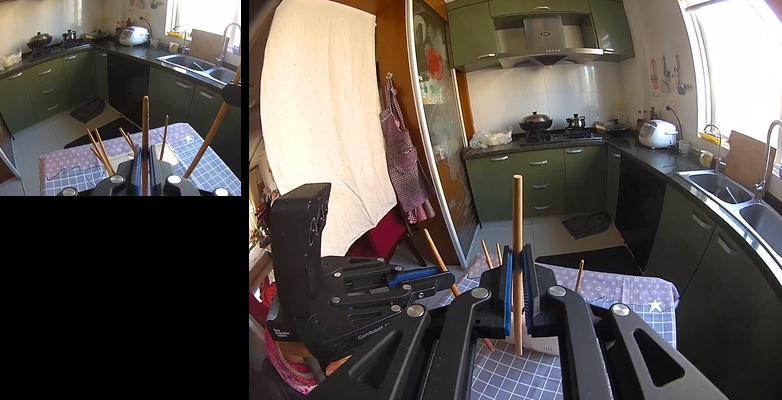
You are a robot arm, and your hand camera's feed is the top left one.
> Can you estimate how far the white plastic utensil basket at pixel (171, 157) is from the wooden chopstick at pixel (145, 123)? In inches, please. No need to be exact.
8 in
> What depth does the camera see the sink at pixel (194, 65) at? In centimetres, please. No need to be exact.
110 cm
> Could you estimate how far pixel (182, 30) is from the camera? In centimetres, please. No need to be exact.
144 cm
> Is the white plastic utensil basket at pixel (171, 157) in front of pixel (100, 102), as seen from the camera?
Yes
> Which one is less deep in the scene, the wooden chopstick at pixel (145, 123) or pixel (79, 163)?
The wooden chopstick at pixel (145, 123)
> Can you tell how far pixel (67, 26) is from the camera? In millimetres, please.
1915 mm
